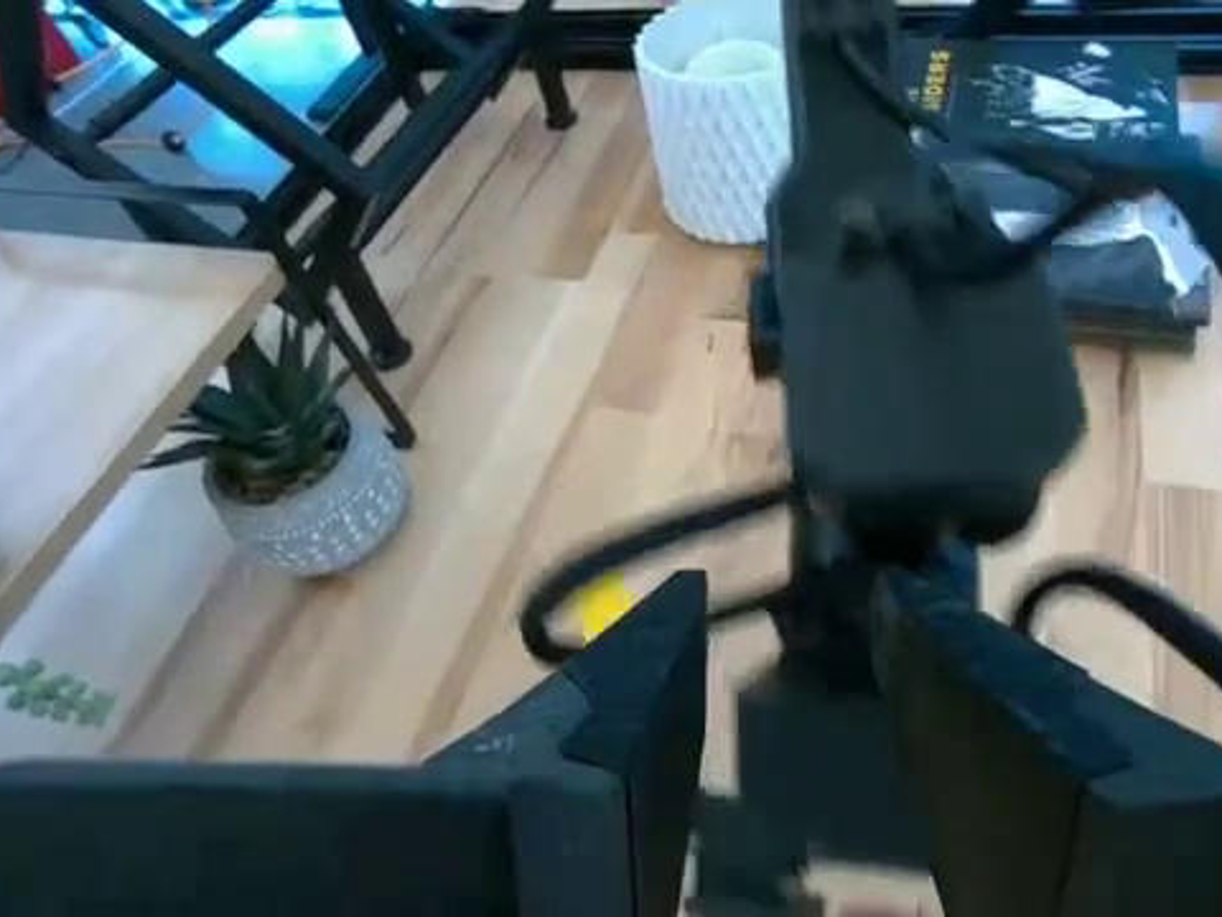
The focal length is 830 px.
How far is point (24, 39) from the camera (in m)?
0.45
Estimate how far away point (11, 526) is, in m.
0.31
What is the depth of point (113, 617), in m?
0.46
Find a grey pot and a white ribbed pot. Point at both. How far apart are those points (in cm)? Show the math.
Grey pot: at (319, 531), depth ≈ 43.1 cm
White ribbed pot: at (716, 169), depth ≈ 55.1 cm
Gap across the image ≈ 31.5 cm
Depth gap = 55.1 - 43.1 = 12.0 cm
Distance = √(gap across the image² + depth gap²) = √(31.5² + 12.0²) = 33.7 cm
